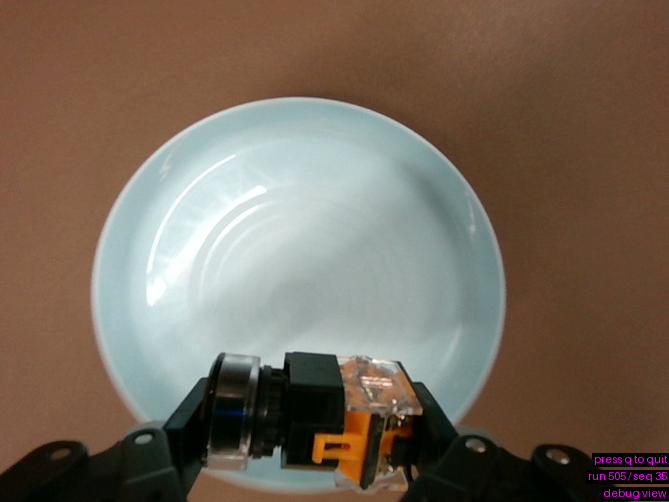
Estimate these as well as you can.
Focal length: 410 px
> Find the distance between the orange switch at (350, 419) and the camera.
119 mm.
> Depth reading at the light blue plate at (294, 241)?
191 mm.
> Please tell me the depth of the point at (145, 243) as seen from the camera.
184 mm.
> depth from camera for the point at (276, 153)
180 mm.
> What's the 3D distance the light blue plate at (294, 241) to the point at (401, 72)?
92 mm.
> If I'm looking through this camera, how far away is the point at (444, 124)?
191 mm.
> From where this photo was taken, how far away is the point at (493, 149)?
194 mm.
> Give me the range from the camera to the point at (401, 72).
185 mm.
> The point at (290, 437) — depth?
116 mm.
